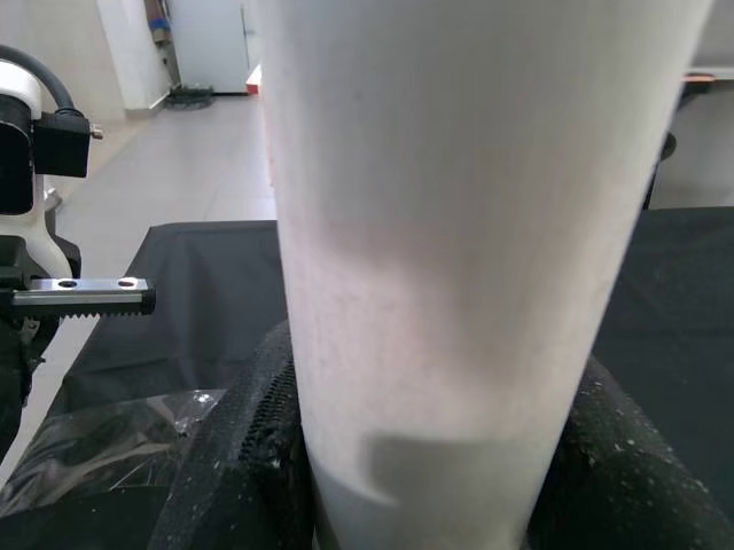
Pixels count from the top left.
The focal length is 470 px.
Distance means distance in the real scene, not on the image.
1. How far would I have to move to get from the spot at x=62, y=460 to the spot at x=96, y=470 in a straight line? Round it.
0.02 m
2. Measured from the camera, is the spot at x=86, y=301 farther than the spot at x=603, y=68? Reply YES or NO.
YES
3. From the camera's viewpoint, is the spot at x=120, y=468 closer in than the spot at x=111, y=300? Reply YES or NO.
NO
